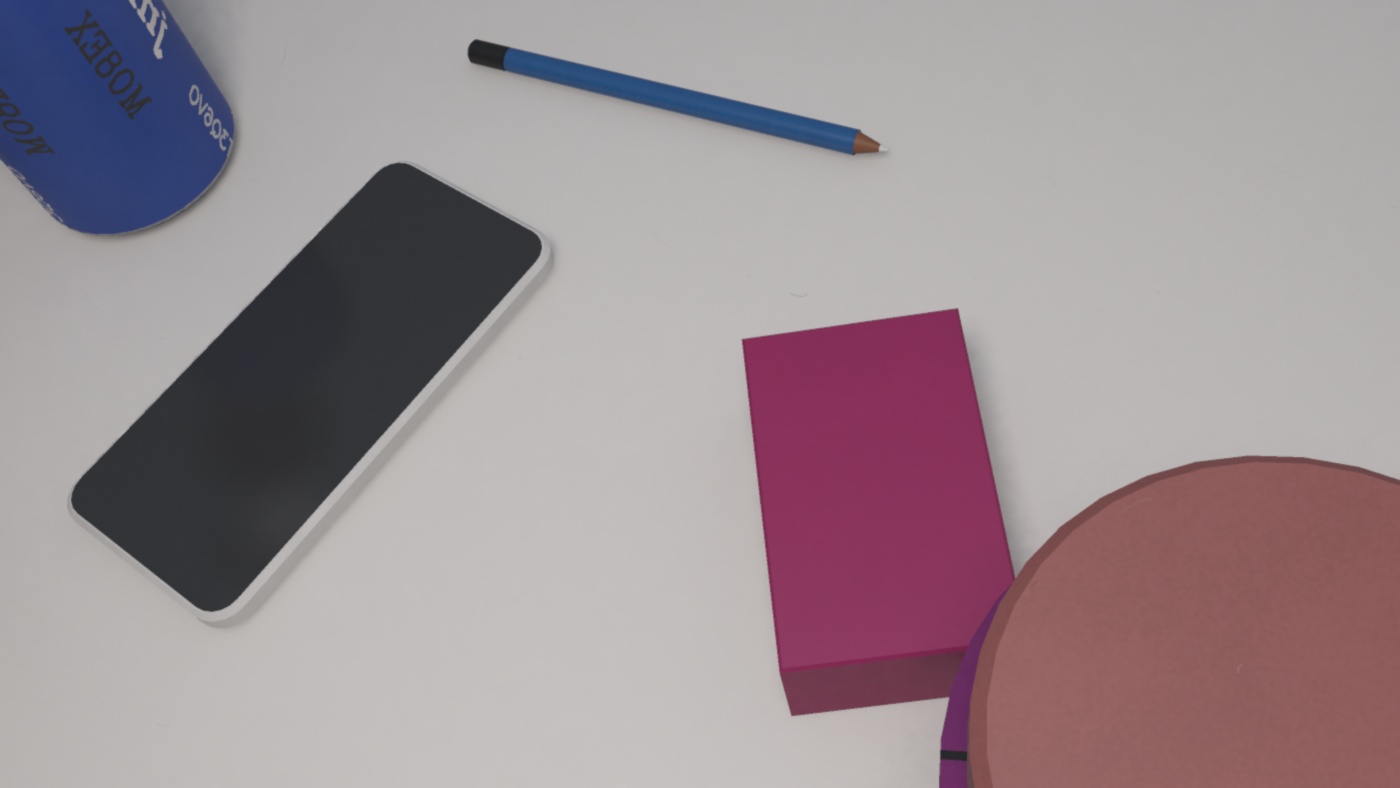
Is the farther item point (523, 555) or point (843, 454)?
point (523, 555)

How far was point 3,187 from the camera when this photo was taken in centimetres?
45.1

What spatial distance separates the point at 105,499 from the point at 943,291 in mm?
236

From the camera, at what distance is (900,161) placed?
1.327 feet

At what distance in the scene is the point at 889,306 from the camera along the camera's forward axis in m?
0.380

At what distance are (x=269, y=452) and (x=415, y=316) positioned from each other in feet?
0.181

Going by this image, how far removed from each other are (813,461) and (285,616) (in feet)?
0.478

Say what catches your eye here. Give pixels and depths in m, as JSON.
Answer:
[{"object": "box", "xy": [874, 508], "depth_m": 0.314}]

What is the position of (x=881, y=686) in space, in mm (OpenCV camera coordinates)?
(41, 66, 312)

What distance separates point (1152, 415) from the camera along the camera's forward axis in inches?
13.87

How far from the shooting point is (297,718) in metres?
0.344

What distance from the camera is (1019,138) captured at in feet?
1.321

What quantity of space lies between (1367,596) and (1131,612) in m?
0.028

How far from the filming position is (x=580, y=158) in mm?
422

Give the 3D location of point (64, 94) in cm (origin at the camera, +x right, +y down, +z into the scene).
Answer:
(-17.5, -8.2, 37.8)

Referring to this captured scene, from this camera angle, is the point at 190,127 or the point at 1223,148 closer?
the point at 1223,148

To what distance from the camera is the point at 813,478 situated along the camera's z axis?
320mm

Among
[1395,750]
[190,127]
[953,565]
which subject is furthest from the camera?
[190,127]
